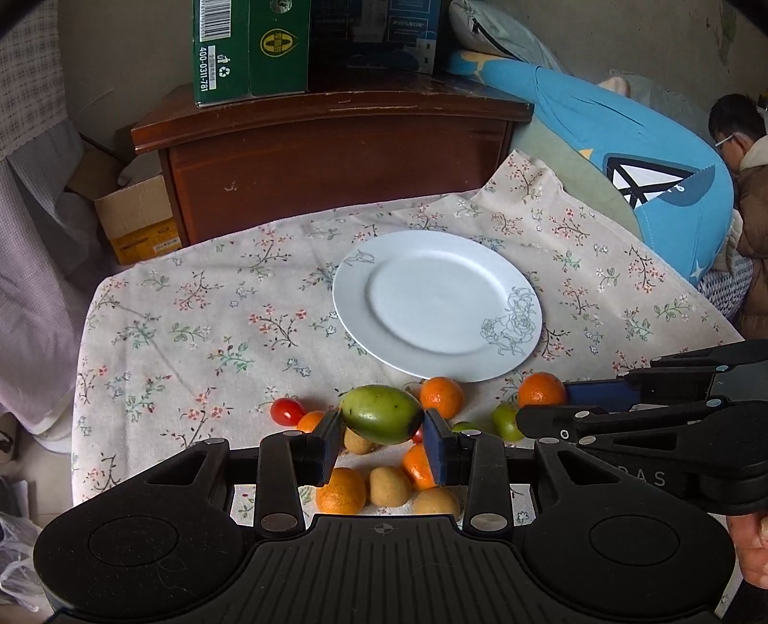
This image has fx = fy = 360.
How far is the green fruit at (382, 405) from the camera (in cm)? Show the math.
Physical span ≈ 2.4 cm
Opposite edges: (373, 442), (387, 386)
Apparent span = √((387 − 373)² + (442 − 386)²) = 58 px
Distance = focal length × physical span / apparent span = 360 × 2.4 / 58 = 14.9 cm
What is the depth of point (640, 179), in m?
0.290
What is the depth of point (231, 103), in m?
0.272
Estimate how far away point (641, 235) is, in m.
0.309
